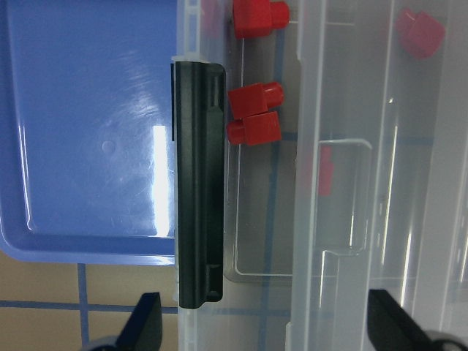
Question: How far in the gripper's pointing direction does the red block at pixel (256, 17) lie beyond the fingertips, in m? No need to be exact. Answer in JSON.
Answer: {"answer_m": 0.19}

